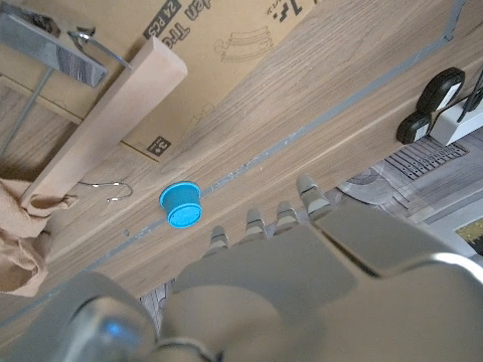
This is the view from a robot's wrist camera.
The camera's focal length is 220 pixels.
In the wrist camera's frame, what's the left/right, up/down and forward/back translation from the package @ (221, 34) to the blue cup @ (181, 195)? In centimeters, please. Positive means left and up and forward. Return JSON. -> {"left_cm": 6.1, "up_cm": -12.4, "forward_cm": 19.7}
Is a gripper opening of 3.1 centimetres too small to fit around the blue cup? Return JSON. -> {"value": true}
